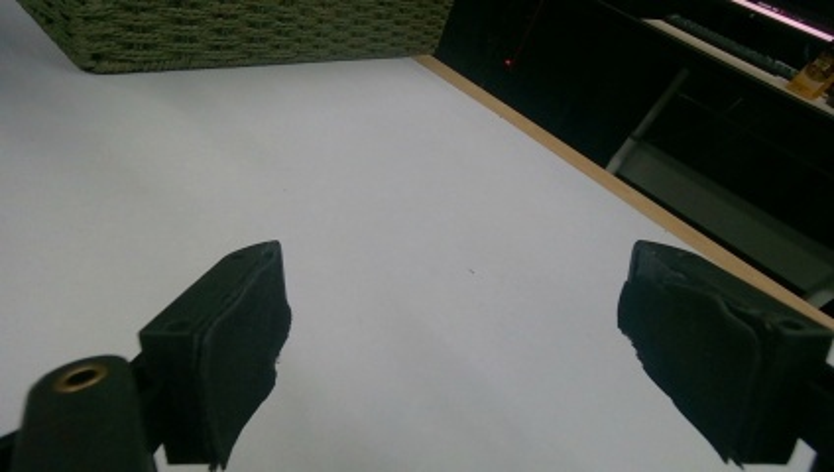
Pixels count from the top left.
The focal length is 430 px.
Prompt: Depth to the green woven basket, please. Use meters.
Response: 0.268 meters

